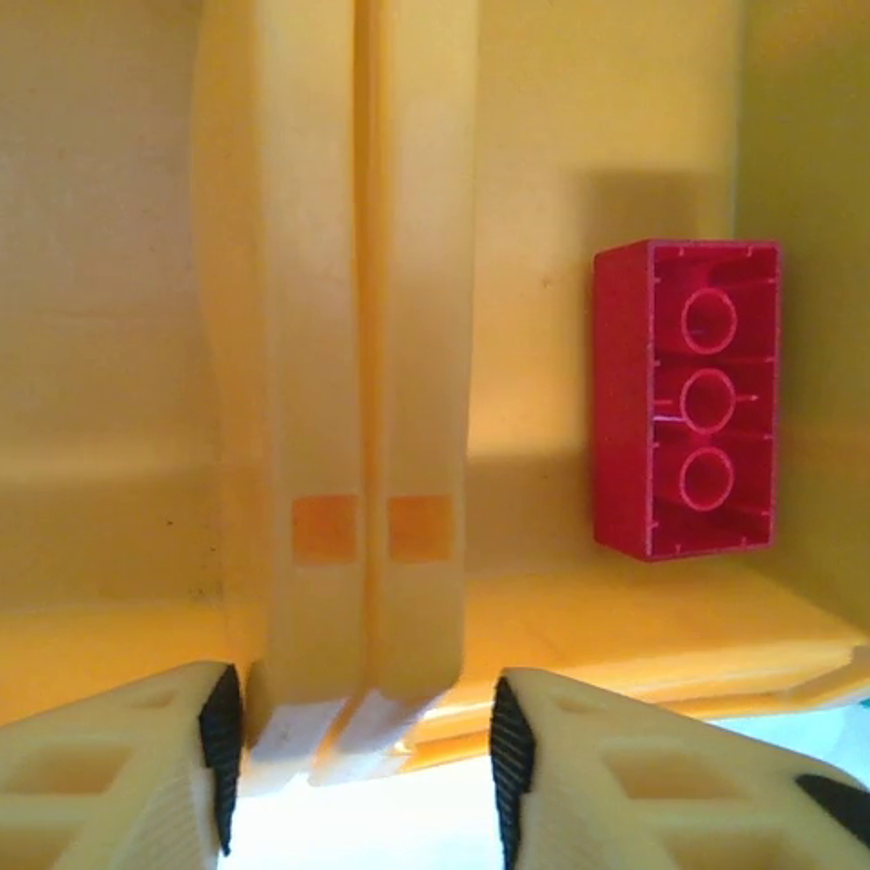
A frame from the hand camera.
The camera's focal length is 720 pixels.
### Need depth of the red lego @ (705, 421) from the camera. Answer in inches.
5.9 inches

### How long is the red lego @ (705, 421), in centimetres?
6.4 centimetres

